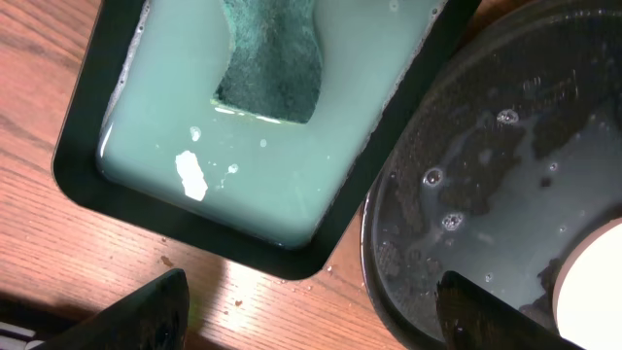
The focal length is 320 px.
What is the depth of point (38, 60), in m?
0.203
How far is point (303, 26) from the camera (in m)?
0.202
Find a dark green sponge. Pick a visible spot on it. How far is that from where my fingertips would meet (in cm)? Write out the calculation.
Where the fingertips would meet: pixel (309, 287), depth ~ 9.5 cm
Dark green sponge: pixel (268, 87), depth ~ 19.8 cm
Forward = object depth - fingertip depth = 19.8 - 9.5 = 10.3 cm
Right of the fingertips ~ -2.7 cm
Down from the fingertips ~ -8.8 cm
Total distance = sqrt(forward**2 + right**2 + down**2) = sqrt(10.3**2 + (-2.7)**2 + (-8.8)**2) = 13.8 cm
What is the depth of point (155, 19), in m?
0.200
